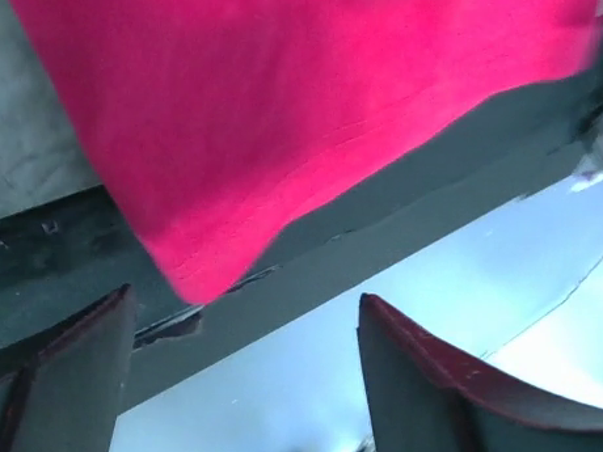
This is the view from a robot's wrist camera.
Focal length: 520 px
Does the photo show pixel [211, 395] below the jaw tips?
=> Yes
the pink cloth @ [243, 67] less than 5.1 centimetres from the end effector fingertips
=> No
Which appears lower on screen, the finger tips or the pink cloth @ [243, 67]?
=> The finger tips
